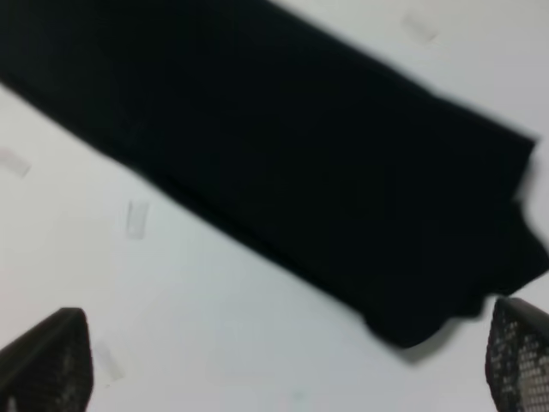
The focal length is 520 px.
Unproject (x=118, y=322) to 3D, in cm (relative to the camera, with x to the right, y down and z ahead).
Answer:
(-11.6, 8.5, 38.7)

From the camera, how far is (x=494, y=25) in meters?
0.435

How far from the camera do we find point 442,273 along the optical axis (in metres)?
0.367

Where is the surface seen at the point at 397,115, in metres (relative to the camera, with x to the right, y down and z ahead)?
(0.091, -0.069, 0.395)

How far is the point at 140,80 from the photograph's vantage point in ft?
1.372

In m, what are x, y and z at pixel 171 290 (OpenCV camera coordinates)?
(-0.078, 0.062, 0.390)

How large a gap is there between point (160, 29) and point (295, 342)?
270 millimetres

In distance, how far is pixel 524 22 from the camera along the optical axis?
436 millimetres

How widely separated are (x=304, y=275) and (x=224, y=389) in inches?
3.90

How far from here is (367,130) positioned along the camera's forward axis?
1.275 feet

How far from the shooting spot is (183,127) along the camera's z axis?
1.311ft

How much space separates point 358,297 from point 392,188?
0.082m

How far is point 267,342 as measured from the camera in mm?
382

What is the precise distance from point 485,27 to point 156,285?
33.6 centimetres

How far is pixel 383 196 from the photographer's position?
377 mm

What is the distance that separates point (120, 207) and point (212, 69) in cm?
12.8

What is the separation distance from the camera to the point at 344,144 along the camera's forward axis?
38.6cm
